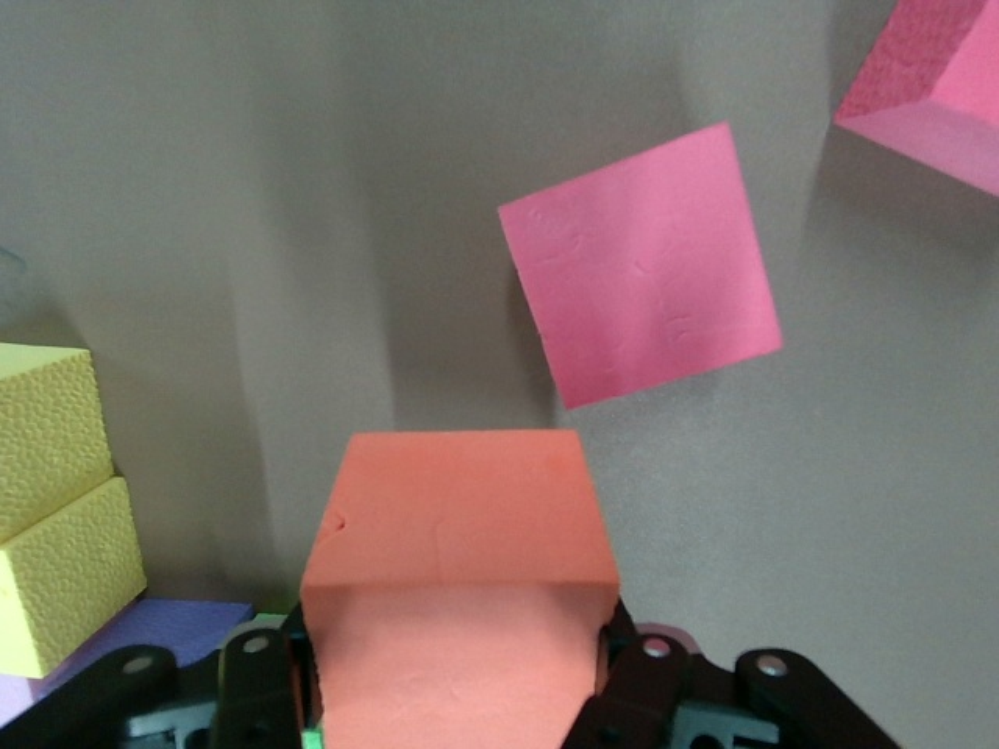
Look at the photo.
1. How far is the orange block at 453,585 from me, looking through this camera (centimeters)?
11.3 cm
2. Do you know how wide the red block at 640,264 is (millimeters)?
59 mm
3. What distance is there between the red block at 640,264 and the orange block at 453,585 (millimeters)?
92 mm
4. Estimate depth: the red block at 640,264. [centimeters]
15.5 cm
